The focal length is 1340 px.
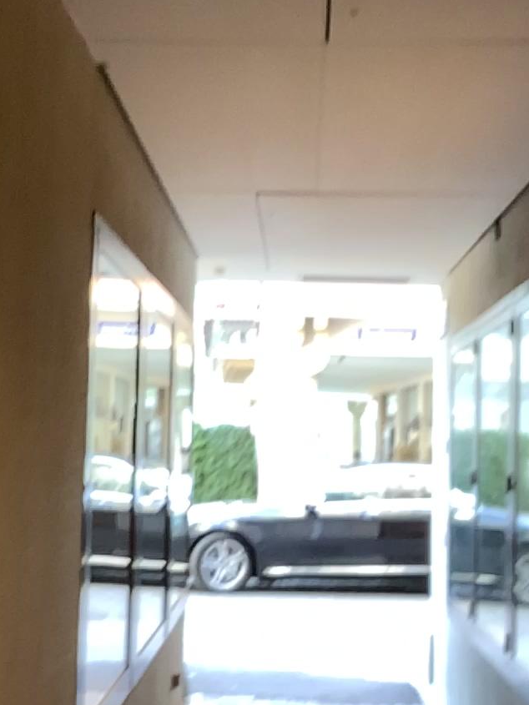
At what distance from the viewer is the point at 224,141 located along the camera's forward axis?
5.01 meters

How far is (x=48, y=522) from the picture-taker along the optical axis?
11.1 ft

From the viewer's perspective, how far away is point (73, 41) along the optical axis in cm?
361

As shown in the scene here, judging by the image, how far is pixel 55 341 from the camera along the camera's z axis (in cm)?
343

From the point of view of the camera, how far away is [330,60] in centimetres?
383

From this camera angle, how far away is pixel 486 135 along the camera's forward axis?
4713 mm

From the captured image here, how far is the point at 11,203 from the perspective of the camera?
2.85 metres

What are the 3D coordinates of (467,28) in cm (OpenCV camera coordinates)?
(53, -84, 351)

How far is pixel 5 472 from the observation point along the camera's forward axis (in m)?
2.87

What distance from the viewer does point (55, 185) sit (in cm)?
337
